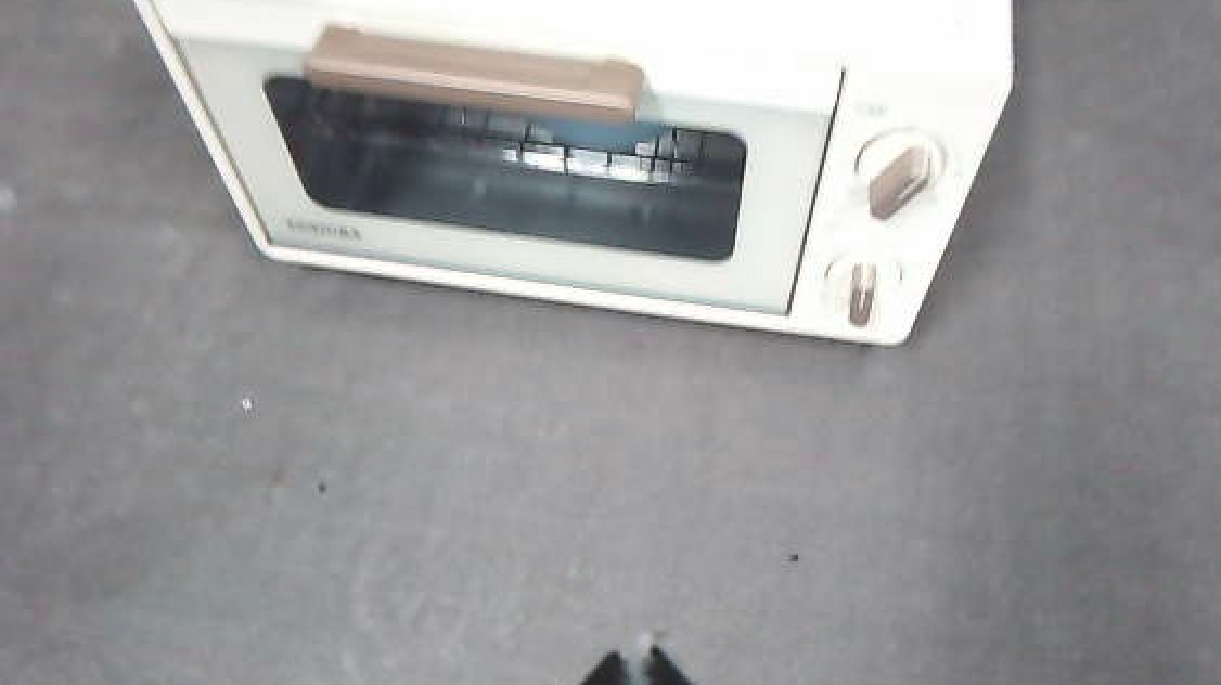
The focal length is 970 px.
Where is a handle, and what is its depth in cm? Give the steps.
Position in the image: (352, 59)
Edges: (309, 54), (638, 95)
Apparent span = √((638 − 309)² + (95 − 54)²) = 332 px
Actual span ≈ 13.2 cm
Distance from the camera = focal length × actual span / apparent span = 970 × 13.2 / 332 = 38.6 cm
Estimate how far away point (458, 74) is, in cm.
38.6
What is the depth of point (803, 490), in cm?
51.4
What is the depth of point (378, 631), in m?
0.473
